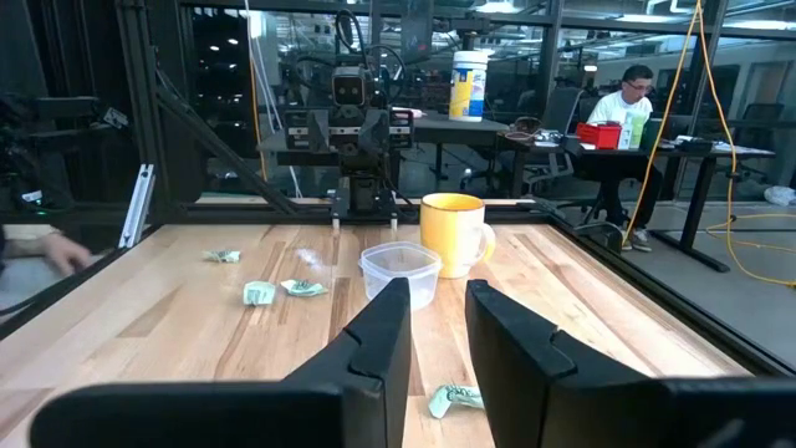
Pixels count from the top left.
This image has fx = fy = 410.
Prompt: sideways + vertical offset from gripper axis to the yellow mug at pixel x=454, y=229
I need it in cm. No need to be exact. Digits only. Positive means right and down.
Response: (5, 13)

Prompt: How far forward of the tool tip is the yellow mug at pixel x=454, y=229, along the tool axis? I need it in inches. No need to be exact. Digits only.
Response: 15

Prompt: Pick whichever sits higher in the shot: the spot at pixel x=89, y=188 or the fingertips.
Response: the spot at pixel x=89, y=188

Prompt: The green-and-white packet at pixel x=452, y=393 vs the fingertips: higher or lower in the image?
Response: lower

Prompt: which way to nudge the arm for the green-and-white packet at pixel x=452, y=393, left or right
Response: right

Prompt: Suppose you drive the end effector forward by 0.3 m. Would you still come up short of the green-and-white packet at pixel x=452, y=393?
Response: nope

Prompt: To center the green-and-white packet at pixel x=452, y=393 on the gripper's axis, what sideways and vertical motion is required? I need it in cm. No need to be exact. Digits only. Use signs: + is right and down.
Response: (3, 20)

